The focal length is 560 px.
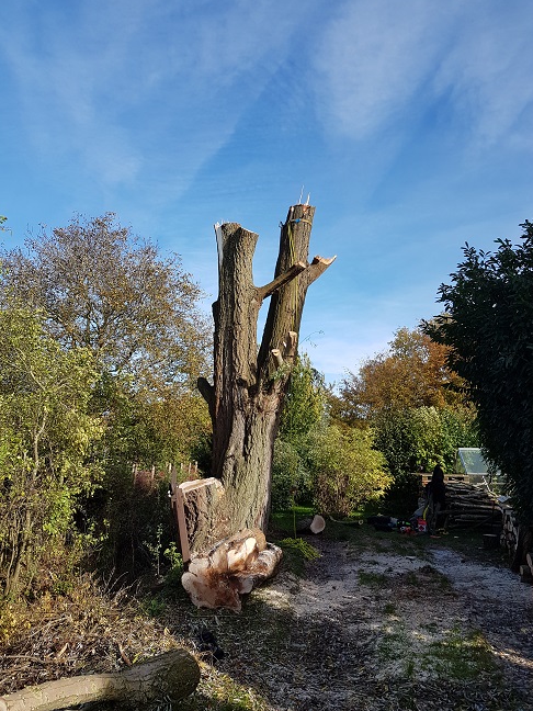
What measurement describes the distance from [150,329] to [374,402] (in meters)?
14.3

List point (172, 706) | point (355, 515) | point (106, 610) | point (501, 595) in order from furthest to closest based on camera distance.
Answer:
point (355, 515)
point (501, 595)
point (106, 610)
point (172, 706)

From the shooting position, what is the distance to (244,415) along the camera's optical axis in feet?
30.4

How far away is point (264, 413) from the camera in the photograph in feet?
30.2

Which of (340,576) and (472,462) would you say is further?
(472,462)

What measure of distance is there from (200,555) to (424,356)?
2591 centimetres

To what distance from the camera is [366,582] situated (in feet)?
29.6

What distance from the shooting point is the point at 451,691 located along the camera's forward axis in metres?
5.28

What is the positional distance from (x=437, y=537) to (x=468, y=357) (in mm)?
5600

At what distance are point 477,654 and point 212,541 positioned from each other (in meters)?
3.82

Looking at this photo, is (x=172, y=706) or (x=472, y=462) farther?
(x=472, y=462)

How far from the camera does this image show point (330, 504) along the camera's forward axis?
1552 centimetres

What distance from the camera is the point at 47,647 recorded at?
583 centimetres

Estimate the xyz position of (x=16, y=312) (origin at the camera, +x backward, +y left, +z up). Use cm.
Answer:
(-698, 310, 54)

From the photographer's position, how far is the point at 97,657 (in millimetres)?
5725

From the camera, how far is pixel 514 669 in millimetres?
5718

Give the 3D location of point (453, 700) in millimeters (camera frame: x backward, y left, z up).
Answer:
(-5138, -1704, -3143)

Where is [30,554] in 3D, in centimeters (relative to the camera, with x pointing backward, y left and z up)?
(-671, 282, -237)

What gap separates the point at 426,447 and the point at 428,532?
5506mm

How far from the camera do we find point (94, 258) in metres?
19.5

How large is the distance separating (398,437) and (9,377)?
48.6 feet

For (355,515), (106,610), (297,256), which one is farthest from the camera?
(355,515)
